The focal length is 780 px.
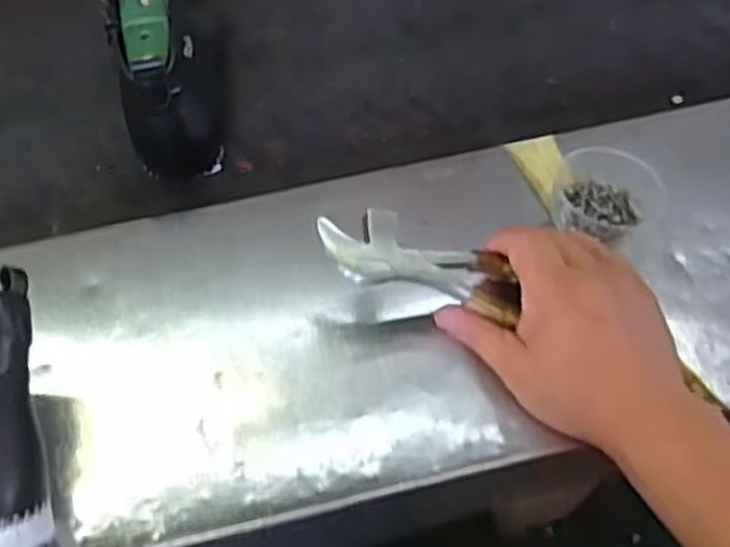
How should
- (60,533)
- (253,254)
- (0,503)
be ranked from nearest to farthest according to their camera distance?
(0,503)
(60,533)
(253,254)

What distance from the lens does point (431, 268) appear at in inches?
17.95

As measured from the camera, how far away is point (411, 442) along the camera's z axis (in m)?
0.44

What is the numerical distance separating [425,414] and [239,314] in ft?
0.42

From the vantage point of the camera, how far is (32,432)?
0.37 meters

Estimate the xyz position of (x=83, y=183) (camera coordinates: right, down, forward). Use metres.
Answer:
(-0.223, -0.071, 0.589)

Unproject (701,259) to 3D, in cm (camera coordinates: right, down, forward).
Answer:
(21.2, -0.8, 54.4)

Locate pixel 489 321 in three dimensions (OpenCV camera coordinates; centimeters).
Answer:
(6.9, 2.8, 46.3)

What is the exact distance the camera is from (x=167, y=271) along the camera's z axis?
495mm

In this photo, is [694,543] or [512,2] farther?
[512,2]

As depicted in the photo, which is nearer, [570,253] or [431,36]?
[570,253]

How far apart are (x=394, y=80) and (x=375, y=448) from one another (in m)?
0.35

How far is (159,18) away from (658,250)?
365mm

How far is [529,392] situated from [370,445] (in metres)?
0.09

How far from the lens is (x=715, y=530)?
378 millimetres

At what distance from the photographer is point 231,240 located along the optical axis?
519 millimetres

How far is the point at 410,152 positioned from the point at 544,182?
0.371 feet

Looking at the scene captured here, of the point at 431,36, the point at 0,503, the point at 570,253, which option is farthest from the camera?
the point at 431,36

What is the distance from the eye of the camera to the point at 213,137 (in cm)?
59.4

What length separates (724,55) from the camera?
0.71 meters

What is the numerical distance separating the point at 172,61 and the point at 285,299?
0.18m

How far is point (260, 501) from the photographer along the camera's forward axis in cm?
41.5

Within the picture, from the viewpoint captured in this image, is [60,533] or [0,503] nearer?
[0,503]
